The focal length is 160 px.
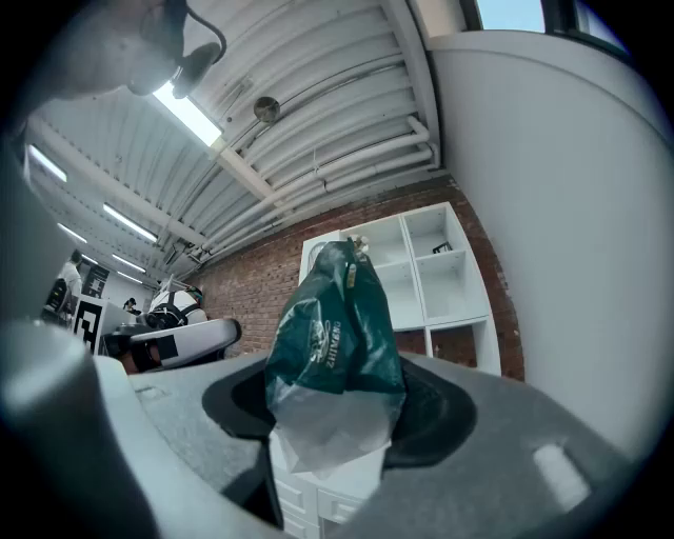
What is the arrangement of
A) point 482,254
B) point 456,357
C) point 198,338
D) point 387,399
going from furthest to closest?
point 482,254 → point 456,357 → point 198,338 → point 387,399

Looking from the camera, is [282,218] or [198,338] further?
[282,218]

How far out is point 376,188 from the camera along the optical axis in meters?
1.559

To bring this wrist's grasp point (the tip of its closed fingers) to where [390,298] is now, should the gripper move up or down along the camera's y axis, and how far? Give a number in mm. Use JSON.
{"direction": "down", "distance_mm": 153}

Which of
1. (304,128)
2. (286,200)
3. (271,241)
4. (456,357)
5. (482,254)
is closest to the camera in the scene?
(456,357)

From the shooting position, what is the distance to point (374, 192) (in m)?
1.589

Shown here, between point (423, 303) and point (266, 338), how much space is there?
57.83 inches

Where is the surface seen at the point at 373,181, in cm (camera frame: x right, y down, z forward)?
(35.0, -84.6, 143.9)

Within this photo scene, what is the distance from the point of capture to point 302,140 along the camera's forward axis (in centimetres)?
139.8

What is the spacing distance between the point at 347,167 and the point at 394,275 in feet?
3.542

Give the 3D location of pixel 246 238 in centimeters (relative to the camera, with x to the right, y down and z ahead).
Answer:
(-135.6, -43.0, 216.7)

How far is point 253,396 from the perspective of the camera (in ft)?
0.219

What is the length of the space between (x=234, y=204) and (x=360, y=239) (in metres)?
2.189

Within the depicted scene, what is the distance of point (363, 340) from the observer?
84mm

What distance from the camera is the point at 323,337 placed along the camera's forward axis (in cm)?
7.9

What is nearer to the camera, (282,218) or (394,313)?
(394,313)

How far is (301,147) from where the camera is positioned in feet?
4.819

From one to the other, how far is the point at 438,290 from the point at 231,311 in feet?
7.846

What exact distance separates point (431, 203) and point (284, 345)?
159.4 cm

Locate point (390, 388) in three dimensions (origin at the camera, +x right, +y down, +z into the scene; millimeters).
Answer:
(28, 66, 72)

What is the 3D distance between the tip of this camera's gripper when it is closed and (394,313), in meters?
0.958

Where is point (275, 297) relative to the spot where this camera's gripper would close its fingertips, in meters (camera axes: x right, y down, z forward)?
(-0.665, 0.272, 1.525)

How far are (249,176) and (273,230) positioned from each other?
77.2 cm

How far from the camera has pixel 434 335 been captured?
2.824 feet

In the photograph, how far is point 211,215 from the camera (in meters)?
2.257

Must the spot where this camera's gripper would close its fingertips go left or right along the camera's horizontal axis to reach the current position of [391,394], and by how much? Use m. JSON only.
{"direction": "right", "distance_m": 0.036}

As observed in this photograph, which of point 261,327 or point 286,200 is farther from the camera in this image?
point 286,200
